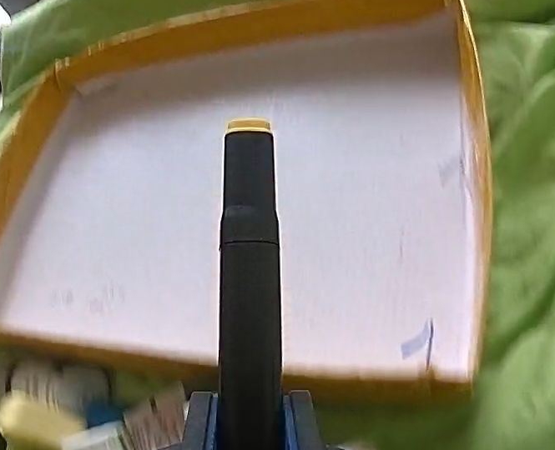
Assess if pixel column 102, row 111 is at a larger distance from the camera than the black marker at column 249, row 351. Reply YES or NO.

YES

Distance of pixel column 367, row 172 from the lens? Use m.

approx. 0.268 m

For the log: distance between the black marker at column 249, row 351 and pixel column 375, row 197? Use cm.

approx. 16.6 cm

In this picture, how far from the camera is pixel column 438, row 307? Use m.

approx. 0.219 m

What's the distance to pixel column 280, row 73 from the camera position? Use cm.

approx. 32.7 cm

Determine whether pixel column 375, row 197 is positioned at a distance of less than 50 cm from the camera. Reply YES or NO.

YES

